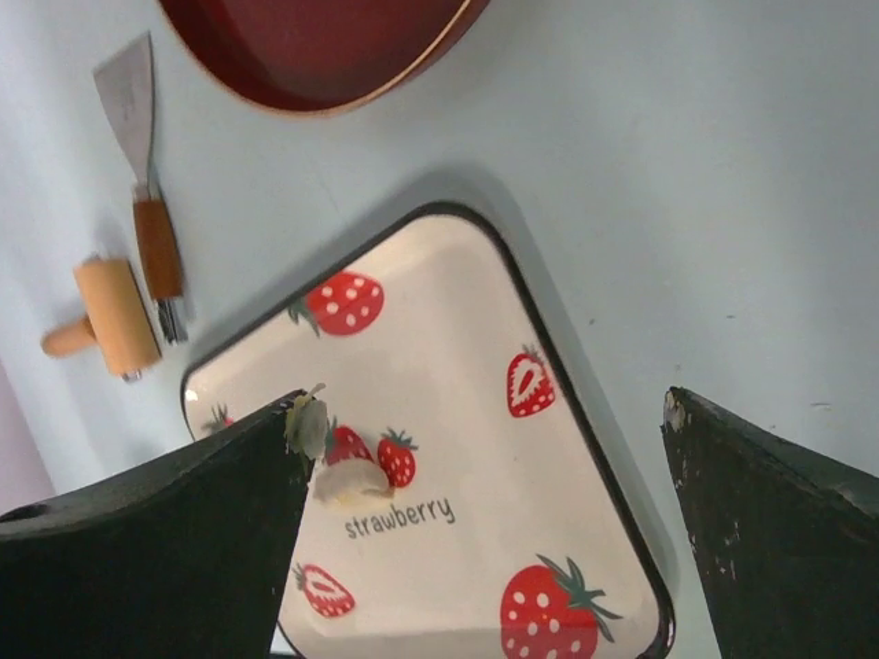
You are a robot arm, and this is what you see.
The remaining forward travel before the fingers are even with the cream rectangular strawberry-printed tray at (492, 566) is 0.035 m.
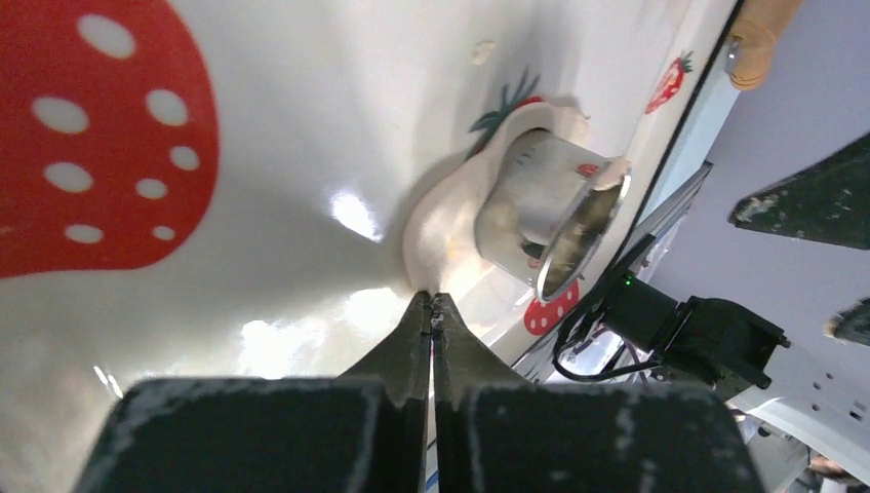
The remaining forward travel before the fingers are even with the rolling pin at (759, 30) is 0.185 m.
